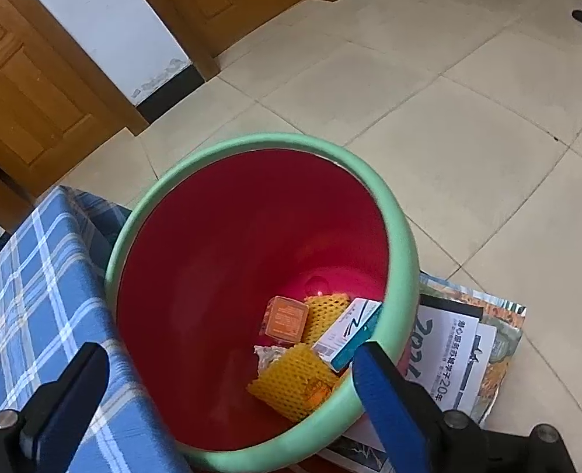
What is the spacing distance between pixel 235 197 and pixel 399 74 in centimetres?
106.2

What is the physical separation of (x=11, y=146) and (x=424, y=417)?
7.287ft

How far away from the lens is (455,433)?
6.9 cm

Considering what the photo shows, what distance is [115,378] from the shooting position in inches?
7.06

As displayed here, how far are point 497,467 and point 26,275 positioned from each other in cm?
39.5

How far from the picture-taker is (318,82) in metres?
1.279

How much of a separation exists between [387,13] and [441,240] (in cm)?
126.9

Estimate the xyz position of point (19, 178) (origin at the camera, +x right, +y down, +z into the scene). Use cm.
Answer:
(-158.7, -36.8, 166.3)

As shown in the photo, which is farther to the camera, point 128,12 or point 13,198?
point 13,198

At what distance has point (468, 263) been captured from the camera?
702 mm

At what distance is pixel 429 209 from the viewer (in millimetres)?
811

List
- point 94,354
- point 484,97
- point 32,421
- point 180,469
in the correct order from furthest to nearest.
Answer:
point 484,97 > point 180,469 > point 94,354 > point 32,421

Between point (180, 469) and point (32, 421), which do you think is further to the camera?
point (180, 469)

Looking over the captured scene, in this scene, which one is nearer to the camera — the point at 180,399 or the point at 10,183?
the point at 180,399

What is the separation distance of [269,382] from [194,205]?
0.679ft

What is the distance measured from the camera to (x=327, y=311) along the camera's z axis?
17.30 inches

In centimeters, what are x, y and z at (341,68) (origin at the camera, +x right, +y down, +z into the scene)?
(21.7, -64.6, 128.0)

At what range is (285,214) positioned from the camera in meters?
0.356

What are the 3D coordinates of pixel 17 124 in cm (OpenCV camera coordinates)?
(-145.3, -64.6, 146.2)

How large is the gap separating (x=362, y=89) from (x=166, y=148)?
84.1 cm

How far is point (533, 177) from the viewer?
737 millimetres

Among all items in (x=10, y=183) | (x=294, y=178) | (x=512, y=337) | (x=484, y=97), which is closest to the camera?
(x=294, y=178)

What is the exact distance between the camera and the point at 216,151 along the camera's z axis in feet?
0.941
